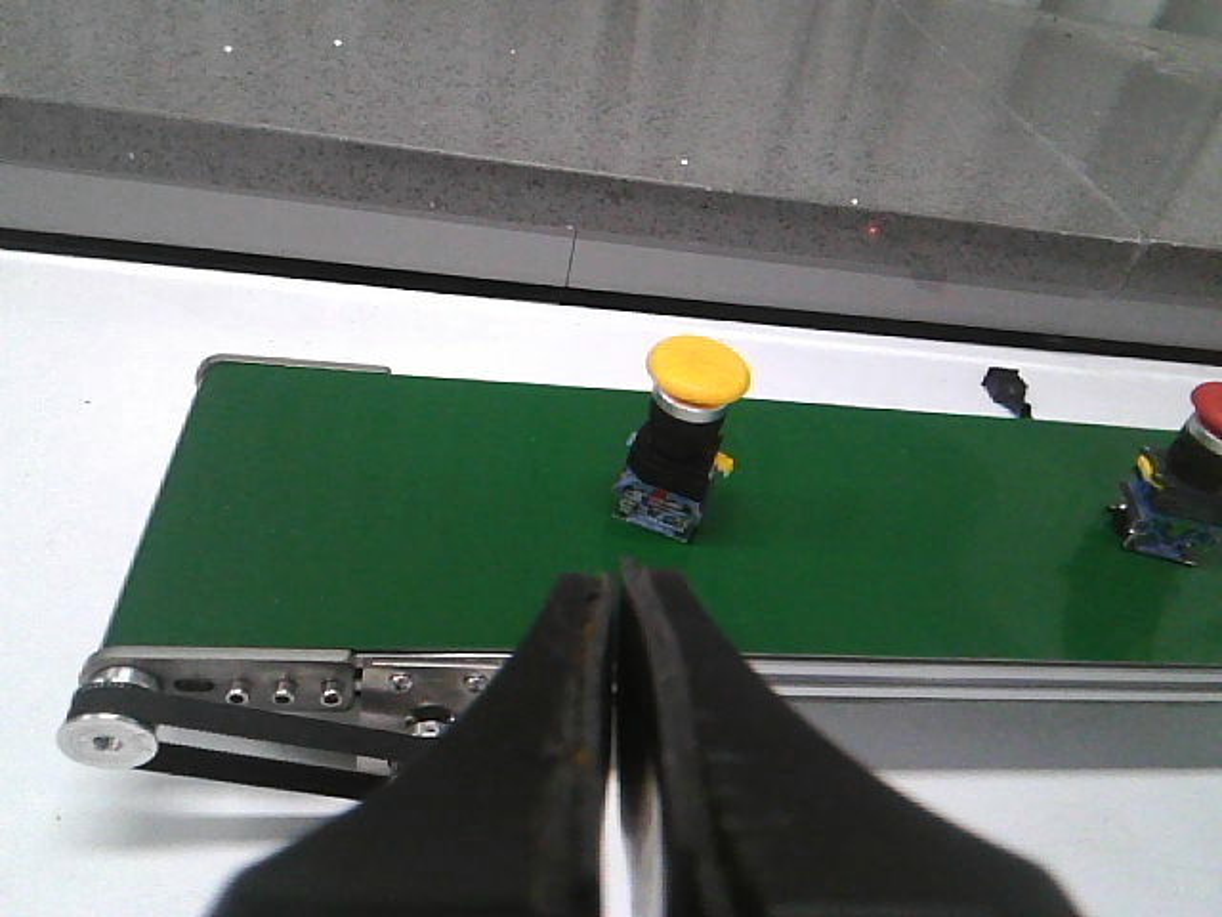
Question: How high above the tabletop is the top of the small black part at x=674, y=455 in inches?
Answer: 4.8

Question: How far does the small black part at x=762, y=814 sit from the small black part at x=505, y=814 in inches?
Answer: 0.7

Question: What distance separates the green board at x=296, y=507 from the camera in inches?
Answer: 13.8

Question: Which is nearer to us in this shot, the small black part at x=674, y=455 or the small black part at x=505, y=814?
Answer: small black part at x=505, y=814

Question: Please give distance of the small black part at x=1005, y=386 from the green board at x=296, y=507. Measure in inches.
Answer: 18.1

